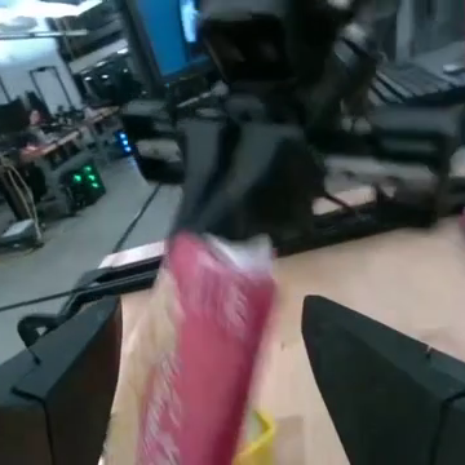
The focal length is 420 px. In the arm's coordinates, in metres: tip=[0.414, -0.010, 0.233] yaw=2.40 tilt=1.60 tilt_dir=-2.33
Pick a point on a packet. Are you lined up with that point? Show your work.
Packet: at (211, 342)
Going straight down, the gripper lands: below the picture
Error right in the picture ~ -0.004 m
Error up in the picture ~ 0.015 m
Picture right, in the arm's axes = (cos(yaw), sin(yaw)) = (cos(2.40), sin(2.40)) = (-0.737, 0.675)
Picture up, in the arm's axes = (-sin(yaw), cos(yaw)) = (-0.675, -0.737)
Move = error right * picture right + error up * picture up = -0.004 * (-0.737, 0.675) + 0.015 * (-0.675, -0.737) = (-0.007, -0.014) m
Goal = tip + move = (0.414, -0.010) + (-0.007, -0.014) = (0.407, -0.024) m
Distance to move = sqrt((-0.007)**2 + (-0.014)**2) = 0.016 m
Lined up (within 0.02 m)? 0.016 < 0.02, so yes
